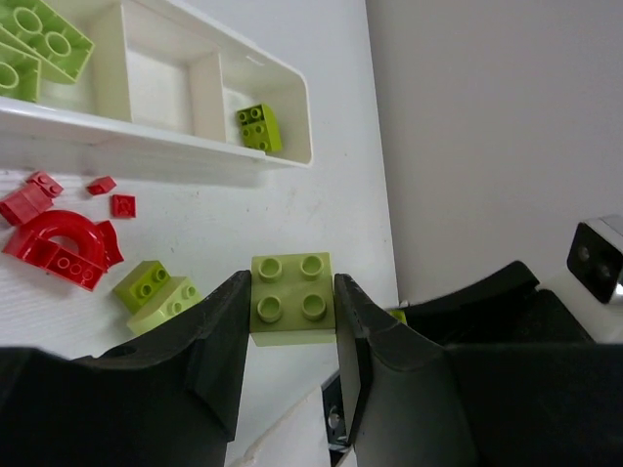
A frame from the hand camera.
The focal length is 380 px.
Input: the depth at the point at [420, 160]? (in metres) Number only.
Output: 0.769
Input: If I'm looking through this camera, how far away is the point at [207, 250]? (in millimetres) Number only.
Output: 343
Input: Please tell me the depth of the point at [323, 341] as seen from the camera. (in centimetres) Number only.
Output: 14.8
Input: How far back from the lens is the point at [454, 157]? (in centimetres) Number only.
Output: 73.7
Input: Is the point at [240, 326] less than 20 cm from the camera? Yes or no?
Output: Yes
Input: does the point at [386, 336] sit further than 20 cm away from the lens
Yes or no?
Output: No
